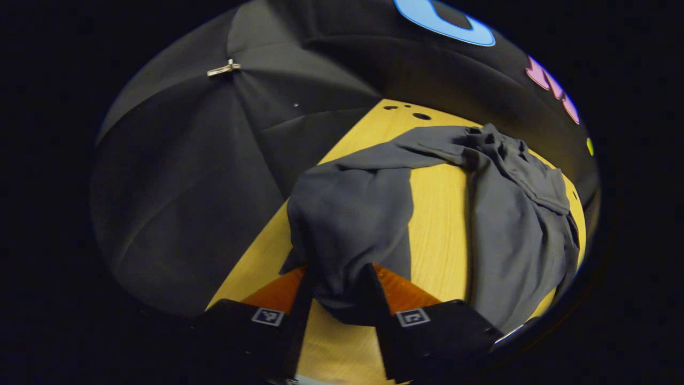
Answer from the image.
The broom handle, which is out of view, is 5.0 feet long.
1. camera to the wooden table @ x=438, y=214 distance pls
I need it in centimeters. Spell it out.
eighteen centimetres
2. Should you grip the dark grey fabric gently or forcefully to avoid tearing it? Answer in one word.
Gently
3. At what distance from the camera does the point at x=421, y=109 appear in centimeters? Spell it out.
forty-five centimetres
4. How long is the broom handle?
The broom handle is 5.0 feet long.
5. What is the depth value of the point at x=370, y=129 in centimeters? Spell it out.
thirty-five centimetres
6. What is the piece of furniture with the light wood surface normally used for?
Putting things on
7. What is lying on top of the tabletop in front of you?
A crumpled grey cloth
